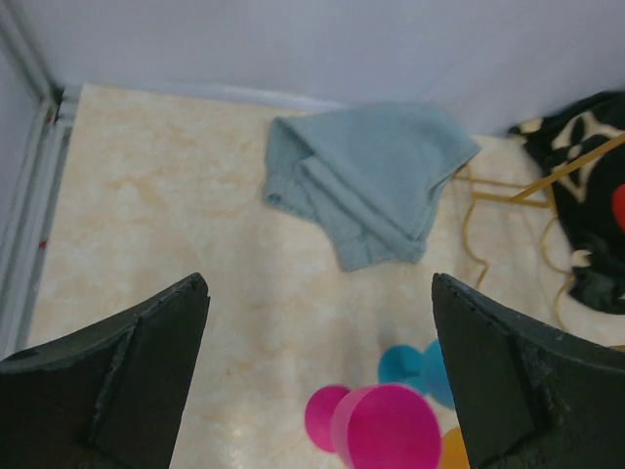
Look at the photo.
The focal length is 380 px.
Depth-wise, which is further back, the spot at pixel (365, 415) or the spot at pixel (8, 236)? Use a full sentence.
Ranking the spot at pixel (365, 415) and the spot at pixel (8, 236) by depth, the farther comes out as the spot at pixel (8, 236).
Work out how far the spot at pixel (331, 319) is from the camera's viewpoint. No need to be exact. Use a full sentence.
The spot at pixel (331, 319) has a depth from the camera of 496 mm.
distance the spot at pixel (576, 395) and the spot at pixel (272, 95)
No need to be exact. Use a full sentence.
The spot at pixel (576, 395) and the spot at pixel (272, 95) sit about 591 mm from each other.
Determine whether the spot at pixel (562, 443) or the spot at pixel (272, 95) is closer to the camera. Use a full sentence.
Of the spot at pixel (272, 95) and the spot at pixel (562, 443), the one nearer the lens is the spot at pixel (562, 443).
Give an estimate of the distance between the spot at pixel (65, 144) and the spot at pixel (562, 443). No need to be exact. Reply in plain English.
Straight-line distance, the spot at pixel (65, 144) to the spot at pixel (562, 443): 599 mm.
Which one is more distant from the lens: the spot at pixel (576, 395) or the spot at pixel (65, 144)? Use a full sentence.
Of the spot at pixel (576, 395) and the spot at pixel (65, 144), the one with the larger depth is the spot at pixel (65, 144).
